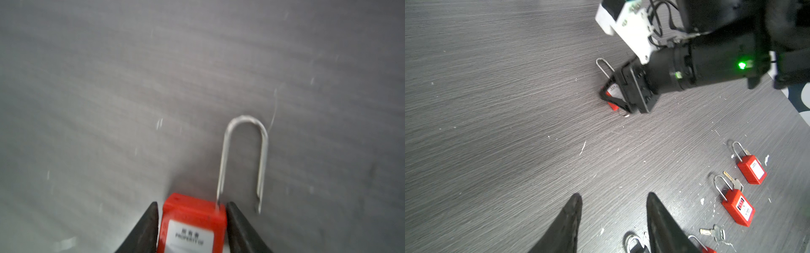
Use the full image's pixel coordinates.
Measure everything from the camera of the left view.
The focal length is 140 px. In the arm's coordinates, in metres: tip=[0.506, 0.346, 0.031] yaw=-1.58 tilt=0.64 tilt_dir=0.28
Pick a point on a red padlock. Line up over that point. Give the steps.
Red padlock: at (192, 219)
Spot straight below the gripper: (191, 208)
Offset right in the image: about 0.004 m
Offset up in the image: about 0.001 m
Image right, in the arm's axes = (cos(yaw), sin(yaw)) = (cos(-1.58), sin(-1.58)) = (-0.009, -1.000)
Image up, in the arm's axes = (-sin(yaw), cos(yaw)) = (1.000, -0.009)
Move = offset right * image right + offset up * image up = 0.004 * (-0.009, -1.000) + 0.001 * (1.000, -0.009) = (0.001, -0.004) m
Target = tip + move = (0.506, 0.346) + (0.001, -0.004) = (0.507, 0.342) m
Length of the move = sqrt(0.001^2 + (-0.004)^2) = 0.004 m
Lined up already (within 0.02 m)? 0.004 < 0.02, so yes
